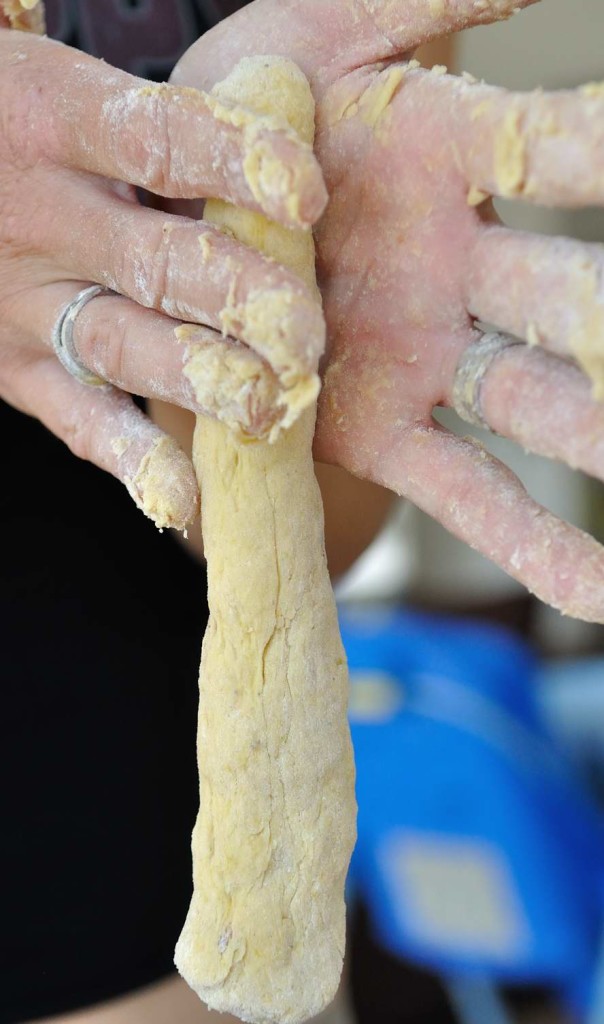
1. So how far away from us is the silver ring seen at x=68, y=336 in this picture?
33.8 centimeters or so.
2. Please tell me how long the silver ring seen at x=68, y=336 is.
It measures roughly 2.0 centimeters.
